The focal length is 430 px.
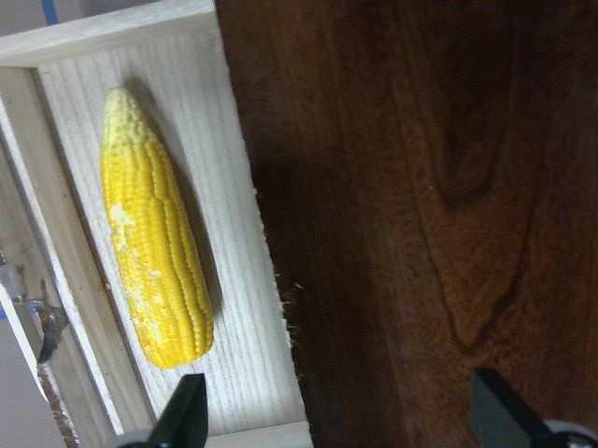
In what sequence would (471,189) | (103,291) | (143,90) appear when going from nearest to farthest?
1. (471,189)
2. (143,90)
3. (103,291)

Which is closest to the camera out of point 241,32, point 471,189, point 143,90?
point 241,32

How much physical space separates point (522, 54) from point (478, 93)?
1.05 inches

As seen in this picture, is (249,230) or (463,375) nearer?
(463,375)

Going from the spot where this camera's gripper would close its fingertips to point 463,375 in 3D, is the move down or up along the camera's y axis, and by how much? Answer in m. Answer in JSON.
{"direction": "down", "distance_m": 0.030}

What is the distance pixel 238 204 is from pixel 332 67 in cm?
13.0

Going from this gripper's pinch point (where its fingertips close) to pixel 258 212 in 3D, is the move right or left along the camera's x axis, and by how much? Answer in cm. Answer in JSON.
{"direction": "left", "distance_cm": 3.4}

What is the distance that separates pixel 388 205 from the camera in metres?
0.22

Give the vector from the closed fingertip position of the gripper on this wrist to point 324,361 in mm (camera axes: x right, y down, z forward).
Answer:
(0, 18, 81)

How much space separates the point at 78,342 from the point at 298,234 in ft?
0.58

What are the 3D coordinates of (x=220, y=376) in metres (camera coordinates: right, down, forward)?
(-0.065, 0.120, 0.344)

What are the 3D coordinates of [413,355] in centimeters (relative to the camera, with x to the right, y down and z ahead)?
(6.3, 7.3, 24.5)

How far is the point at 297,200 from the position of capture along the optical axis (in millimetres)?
215

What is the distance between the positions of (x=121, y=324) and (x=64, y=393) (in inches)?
2.54

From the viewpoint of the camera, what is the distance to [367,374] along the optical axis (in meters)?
0.25

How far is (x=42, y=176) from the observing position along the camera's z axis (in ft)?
0.89

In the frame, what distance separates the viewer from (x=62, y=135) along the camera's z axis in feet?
0.94

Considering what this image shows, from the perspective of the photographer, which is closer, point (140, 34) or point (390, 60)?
point (390, 60)

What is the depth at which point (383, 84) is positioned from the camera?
0.20m

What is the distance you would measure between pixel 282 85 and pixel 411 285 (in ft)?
0.40

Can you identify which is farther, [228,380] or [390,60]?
[228,380]

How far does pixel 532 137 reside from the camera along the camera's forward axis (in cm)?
21.6

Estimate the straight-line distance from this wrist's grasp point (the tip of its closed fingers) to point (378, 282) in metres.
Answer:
0.08

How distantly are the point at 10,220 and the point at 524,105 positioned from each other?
283 mm

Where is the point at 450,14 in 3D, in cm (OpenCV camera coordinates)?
(6.9, -9.7, 19.9)

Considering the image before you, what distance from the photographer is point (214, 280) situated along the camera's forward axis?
12.58 inches

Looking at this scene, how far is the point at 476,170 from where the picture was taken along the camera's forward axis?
218mm
